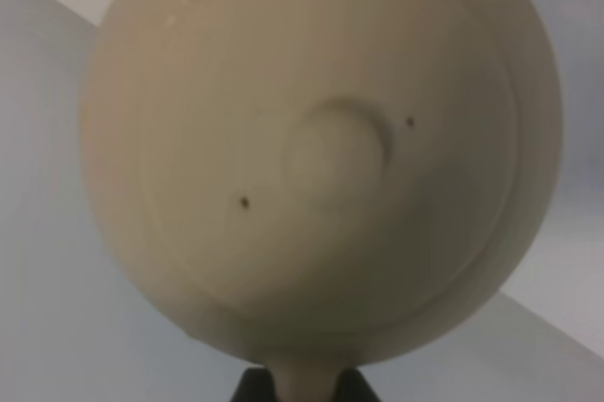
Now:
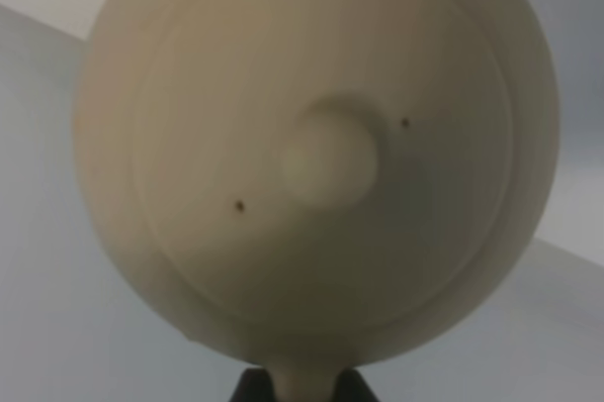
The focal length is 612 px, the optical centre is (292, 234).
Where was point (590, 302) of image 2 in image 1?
[511, 344]
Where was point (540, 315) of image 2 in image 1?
[463, 349]
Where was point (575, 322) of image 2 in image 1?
[494, 361]
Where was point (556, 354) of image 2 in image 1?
[473, 389]
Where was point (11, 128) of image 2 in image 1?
out of view
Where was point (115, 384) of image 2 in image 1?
[29, 356]
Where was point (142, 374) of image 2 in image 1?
[59, 350]
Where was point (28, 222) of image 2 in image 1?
out of view
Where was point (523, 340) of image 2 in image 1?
[443, 372]
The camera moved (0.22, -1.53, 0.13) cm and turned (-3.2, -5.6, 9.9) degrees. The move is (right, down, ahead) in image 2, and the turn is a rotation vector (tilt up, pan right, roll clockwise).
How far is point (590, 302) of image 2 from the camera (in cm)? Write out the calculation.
Same point in image 1: (511, 344)
Lens distortion: small
With the camera's turn undone = (511, 344) rotated by (3.2, 5.6, -9.9) degrees = (593, 267)
Disparity in y = 267 - 302 = -35 px
Pixels from centre = 267 - 234 = 33 px
Depth = (focal length · move down - pixels from centre · move ahead) / disparity = (612 · (-1.53) - 33 · 0.13) / (-35) = (-936.36 - 4.29) / (-35) = -940.65 / (-35) = 26.9 cm
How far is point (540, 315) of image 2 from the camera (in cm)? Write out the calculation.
Same point in image 1: (463, 349)
Lens distortion: small
With the camera's turn undone = (463, 349) rotated by (3.2, 5.6, -9.9) degrees = (543, 280)
Disparity in y = 280 - 315 = -35 px
Pixels from centre = 280 - 234 = 46 px
Depth = (focal length · move down - pixels from centre · move ahead) / disparity = (612 · (-1.53) - 46 · 0.13) / (-35) = (-936.36 - 5.98) / (-35) = -942.34 / (-35) = 26.9 cm
